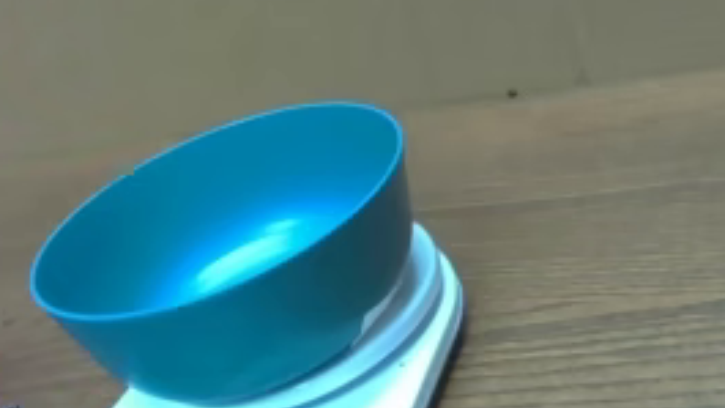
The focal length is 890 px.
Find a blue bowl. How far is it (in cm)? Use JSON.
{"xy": [250, 206], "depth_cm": 46.6}
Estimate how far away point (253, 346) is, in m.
0.33
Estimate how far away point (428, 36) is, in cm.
66.6
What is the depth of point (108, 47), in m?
0.76
